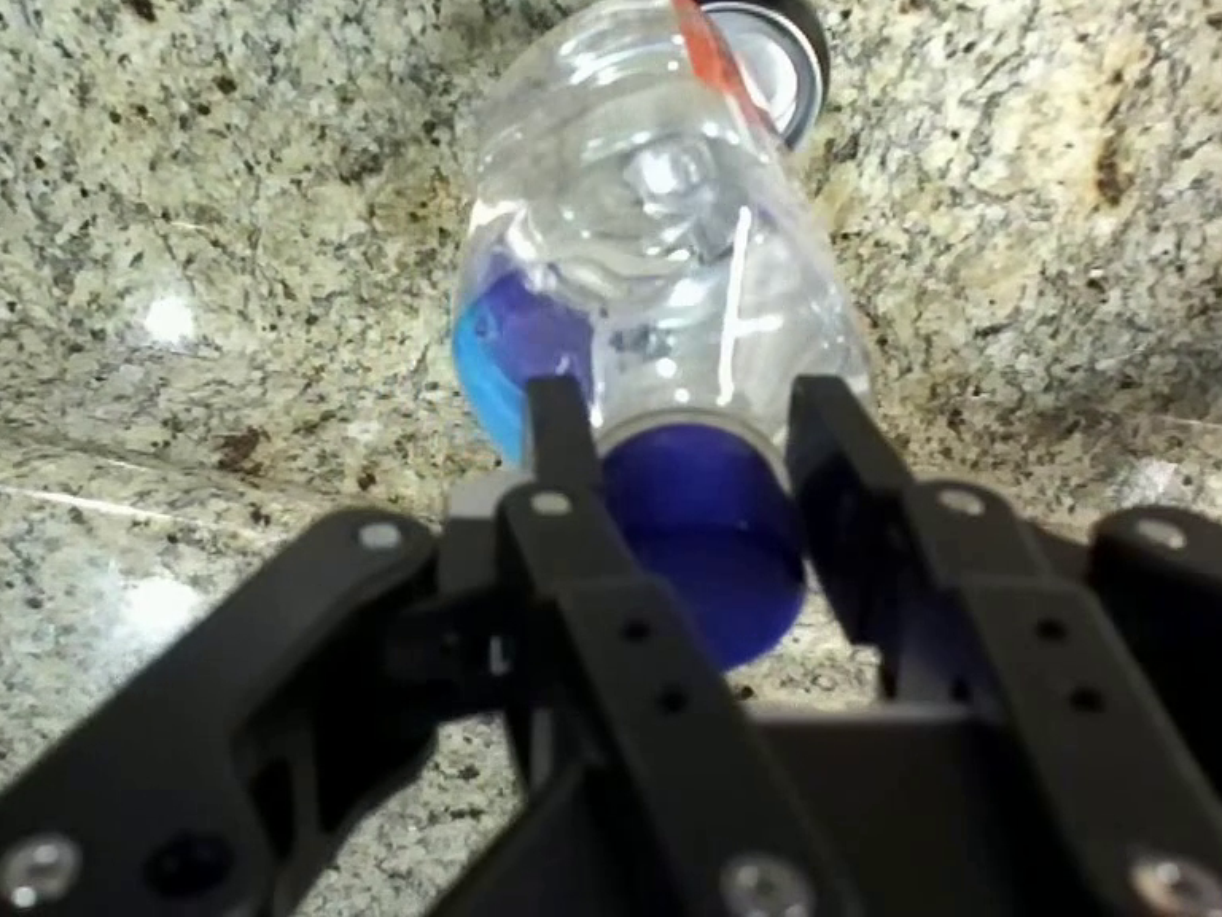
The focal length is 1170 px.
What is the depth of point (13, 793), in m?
0.086
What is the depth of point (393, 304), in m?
0.509
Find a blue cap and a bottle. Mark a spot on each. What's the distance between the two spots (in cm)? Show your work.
Blue cap: at (700, 505), depth ≈ 15.4 cm
Bottle: at (649, 285), depth ≈ 19.0 cm
Difference in the image plane ≈ 3.1 cm
Depth difference = 19.0 − 15.4 = 3.6 cm
Straight-line distance = √(difference in the image plane² + depth difference²) = √(3.1² + 3.6²) = 4.8 cm
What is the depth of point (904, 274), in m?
0.482
